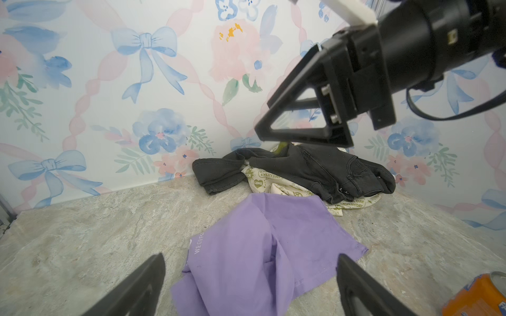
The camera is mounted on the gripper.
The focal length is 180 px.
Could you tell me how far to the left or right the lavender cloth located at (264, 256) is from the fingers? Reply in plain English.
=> The lateral move that lines the hand up with the lavender cloth located at (264, 256) is 3.1 cm to the right.
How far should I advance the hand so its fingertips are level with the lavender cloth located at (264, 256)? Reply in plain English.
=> The forward offset of the lavender cloth located at (264, 256) from the gripper's fingertips along the gripper's pointing direction is 16.2 cm.
